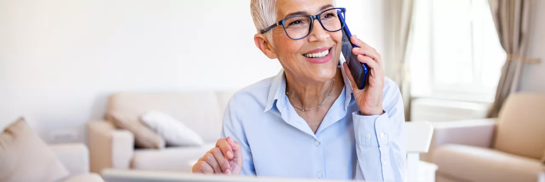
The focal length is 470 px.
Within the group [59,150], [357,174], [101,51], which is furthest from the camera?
[101,51]

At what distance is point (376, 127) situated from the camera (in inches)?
46.1

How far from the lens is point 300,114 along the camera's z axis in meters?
1.39

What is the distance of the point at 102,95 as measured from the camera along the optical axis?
4.25 m

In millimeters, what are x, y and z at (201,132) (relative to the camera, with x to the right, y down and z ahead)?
(-627, 363, 4117)

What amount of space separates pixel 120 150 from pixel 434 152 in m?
2.24

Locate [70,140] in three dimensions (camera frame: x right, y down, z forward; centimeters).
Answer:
(-179, 44, 416)

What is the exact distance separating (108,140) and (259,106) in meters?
2.28

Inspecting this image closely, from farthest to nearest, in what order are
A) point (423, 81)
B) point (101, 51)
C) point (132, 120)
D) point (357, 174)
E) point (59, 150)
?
point (423, 81), point (101, 51), point (132, 120), point (59, 150), point (357, 174)

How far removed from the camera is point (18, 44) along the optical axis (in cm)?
381

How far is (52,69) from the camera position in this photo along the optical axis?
4.05 m

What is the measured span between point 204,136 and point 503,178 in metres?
2.40

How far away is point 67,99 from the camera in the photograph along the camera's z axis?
13.6ft

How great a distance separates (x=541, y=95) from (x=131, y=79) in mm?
3361

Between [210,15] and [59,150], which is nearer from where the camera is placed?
[59,150]

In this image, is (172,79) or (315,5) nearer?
(315,5)

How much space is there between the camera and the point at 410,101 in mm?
5191

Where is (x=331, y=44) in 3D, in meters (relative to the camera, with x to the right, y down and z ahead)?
(0.16, -0.12, 1.27)

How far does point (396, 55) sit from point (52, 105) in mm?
3552

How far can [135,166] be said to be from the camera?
3.28m

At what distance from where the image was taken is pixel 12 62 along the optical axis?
3750mm

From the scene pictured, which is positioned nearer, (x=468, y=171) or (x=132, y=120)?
(x=468, y=171)

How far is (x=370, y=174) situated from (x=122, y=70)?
3.52 meters
